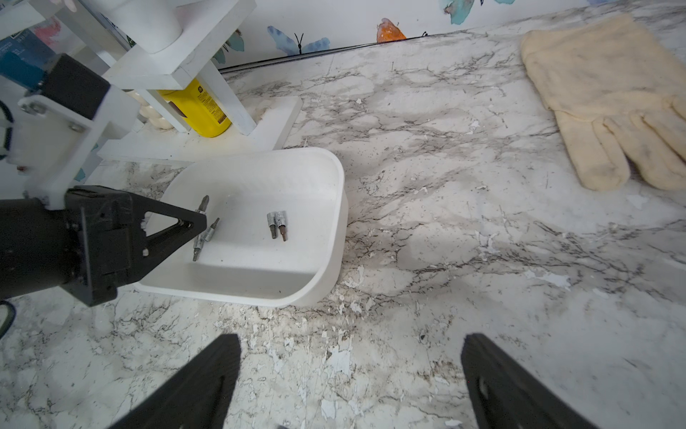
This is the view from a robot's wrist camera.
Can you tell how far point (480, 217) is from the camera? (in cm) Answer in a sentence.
The camera sees point (480, 217) at a depth of 25.2cm.
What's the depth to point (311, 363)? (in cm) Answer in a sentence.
The estimated depth of point (311, 363) from the camera is 23.1cm.
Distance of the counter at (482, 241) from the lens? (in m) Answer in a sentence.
The counter at (482, 241) is at a depth of 0.240m.
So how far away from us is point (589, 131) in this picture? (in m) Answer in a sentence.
Point (589, 131) sits 0.254m from the camera.
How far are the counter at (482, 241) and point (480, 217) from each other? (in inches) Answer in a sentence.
Measured in 3D, the distance from the counter at (482, 241) to point (480, 217) is 1.0in.
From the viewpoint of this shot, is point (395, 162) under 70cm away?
yes
